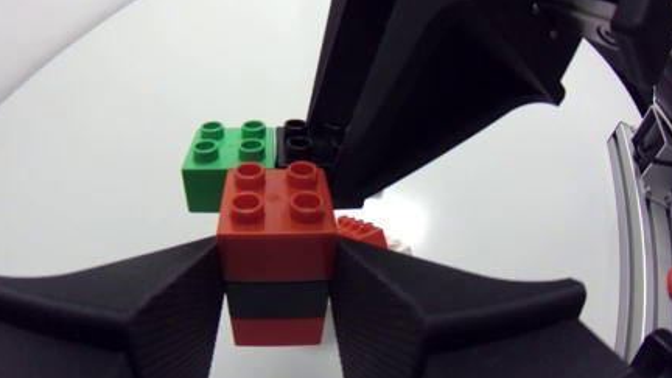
How far does the camera sit from the red brick @ (277, 212)? Approx. 0.102 metres.
How far from the camera would you say the green brick @ (226, 161) is? Approx. 0.119 metres.
The surface at (335, 80) closer than 0.05 metres to the lens? No.
